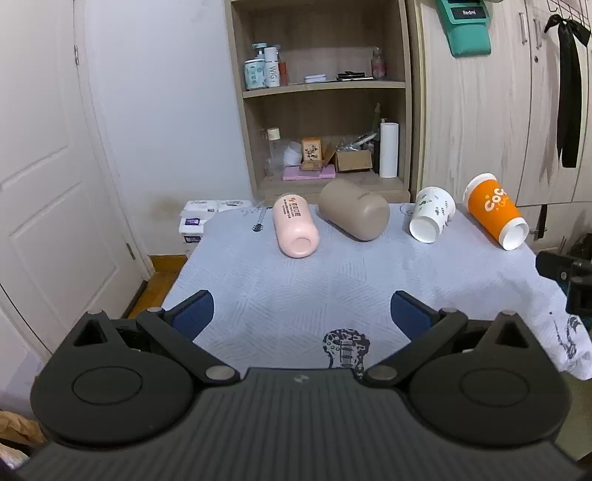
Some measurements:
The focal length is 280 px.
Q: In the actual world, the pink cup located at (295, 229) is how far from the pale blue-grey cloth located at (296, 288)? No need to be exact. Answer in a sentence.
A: Measured point to point, the pink cup located at (295, 229) and the pale blue-grey cloth located at (296, 288) are 8cm apart.
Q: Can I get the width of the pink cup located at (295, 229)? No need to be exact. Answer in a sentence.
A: Side to side, the width of the pink cup located at (295, 229) is about 6cm.
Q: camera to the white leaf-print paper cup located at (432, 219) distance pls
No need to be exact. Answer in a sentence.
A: The white leaf-print paper cup located at (432, 219) sits 39cm from the camera.
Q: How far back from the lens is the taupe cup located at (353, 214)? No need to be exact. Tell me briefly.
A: The depth of the taupe cup located at (353, 214) is 41cm.
